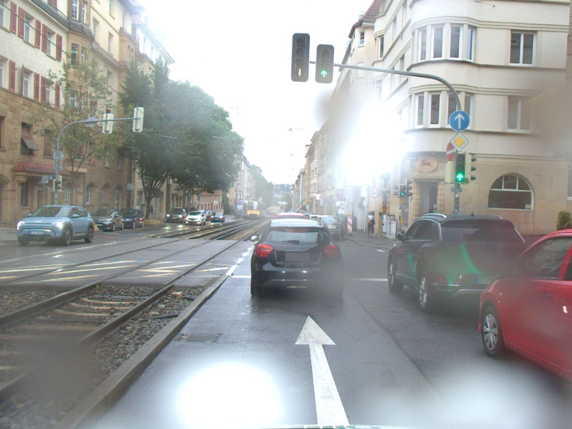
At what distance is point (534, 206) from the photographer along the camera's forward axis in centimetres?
2922

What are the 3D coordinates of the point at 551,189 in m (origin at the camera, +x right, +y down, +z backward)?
(13.52, -1.21, -28.98)

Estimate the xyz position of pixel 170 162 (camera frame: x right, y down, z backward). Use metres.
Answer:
(-10.02, -4.31, -50.36)

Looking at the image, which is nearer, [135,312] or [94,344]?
[94,344]

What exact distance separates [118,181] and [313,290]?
48.8m

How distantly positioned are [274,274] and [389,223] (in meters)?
25.8

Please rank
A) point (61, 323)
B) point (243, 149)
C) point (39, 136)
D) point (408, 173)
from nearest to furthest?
point (61, 323) → point (408, 173) → point (39, 136) → point (243, 149)

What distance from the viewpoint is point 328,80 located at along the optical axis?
54.7 ft

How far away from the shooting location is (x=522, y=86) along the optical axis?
28.9m

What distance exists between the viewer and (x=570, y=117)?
13978 millimetres

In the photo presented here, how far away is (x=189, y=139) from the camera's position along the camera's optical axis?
5139cm

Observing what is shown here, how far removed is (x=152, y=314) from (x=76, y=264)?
7045mm

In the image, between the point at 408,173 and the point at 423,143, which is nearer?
the point at 423,143

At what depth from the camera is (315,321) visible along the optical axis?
8365 mm

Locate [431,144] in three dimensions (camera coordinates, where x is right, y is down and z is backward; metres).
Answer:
(7.33, -3.35, -28.81)

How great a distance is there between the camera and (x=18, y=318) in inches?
328

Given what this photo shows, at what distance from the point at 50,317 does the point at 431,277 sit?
592 centimetres

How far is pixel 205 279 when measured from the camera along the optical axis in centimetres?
1287

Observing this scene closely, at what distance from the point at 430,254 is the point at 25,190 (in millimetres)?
33765

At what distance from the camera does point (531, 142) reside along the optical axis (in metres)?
29.0

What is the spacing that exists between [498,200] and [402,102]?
8089 millimetres

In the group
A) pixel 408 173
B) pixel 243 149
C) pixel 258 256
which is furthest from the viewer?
pixel 243 149

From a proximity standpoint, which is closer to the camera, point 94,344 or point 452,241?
point 94,344
